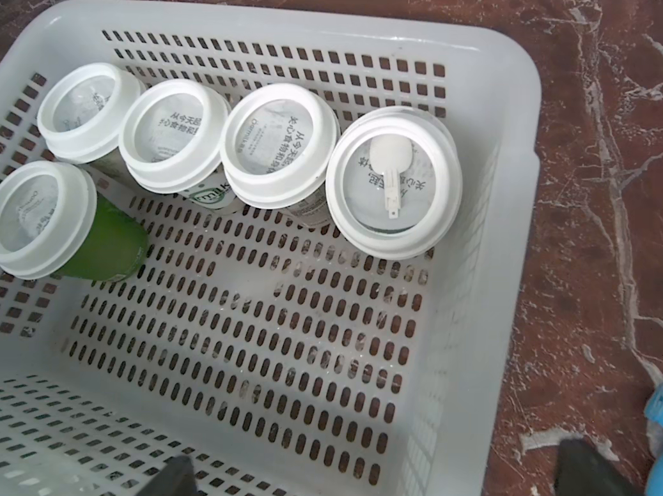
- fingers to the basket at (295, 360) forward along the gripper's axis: 14.8 centimetres
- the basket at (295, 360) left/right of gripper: left
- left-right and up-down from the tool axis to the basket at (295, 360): left by 5.4 centimetres, down by 11.4 centimetres
